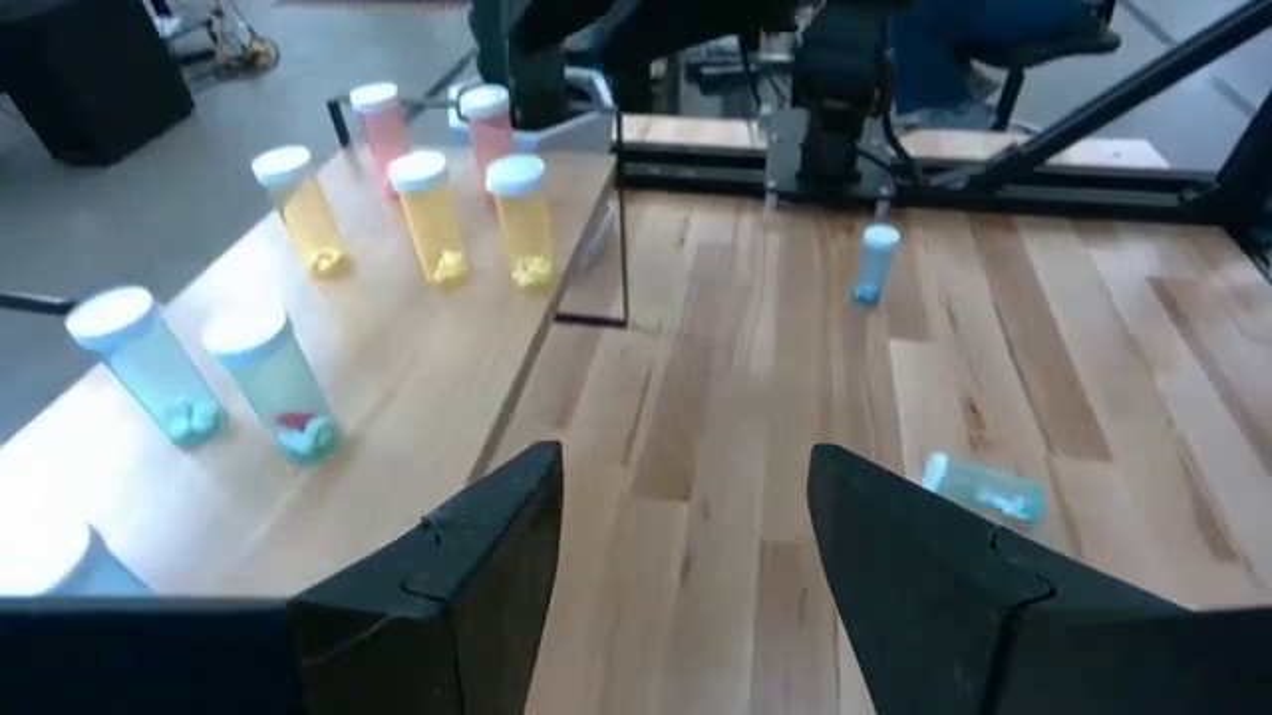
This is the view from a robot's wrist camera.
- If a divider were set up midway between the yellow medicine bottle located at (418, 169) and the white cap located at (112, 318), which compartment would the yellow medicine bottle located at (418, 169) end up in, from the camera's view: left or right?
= right
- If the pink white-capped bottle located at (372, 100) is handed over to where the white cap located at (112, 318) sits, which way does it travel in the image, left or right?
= left
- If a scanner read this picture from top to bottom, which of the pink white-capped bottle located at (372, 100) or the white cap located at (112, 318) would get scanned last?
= the white cap
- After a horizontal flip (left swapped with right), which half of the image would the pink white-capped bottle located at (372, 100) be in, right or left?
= right
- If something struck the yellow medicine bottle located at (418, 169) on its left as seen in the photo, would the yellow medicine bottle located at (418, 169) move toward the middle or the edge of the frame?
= the middle
